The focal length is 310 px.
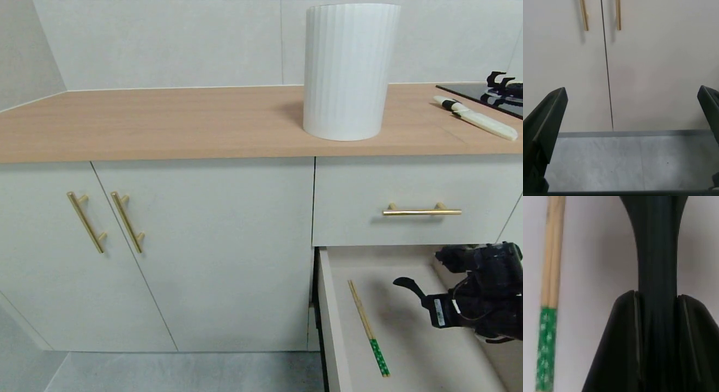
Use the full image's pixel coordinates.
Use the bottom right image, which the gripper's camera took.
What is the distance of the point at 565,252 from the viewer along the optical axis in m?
0.284

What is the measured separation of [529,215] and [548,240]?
30 millimetres

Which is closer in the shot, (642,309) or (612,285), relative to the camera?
(642,309)

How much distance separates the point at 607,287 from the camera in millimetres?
280

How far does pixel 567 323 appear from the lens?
280mm

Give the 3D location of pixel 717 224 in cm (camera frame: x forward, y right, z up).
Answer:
(27.0, 8.5, 6.1)

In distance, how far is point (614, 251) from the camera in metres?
0.279

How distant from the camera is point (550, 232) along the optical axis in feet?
0.924

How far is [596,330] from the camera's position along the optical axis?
279 mm

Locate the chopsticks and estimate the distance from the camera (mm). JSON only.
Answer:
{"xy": [553, 266], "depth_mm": 280}

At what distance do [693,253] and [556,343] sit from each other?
5.81 inches

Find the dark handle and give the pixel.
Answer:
[655,201]

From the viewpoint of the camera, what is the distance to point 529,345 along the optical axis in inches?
11.19

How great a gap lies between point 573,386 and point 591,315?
0.068 meters

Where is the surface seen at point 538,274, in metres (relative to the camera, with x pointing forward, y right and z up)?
(0.286, -0.075, 0.017)

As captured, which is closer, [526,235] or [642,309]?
[642,309]

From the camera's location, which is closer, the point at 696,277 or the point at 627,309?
the point at 627,309

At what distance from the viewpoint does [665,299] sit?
5.15 inches

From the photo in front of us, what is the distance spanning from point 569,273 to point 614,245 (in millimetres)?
49
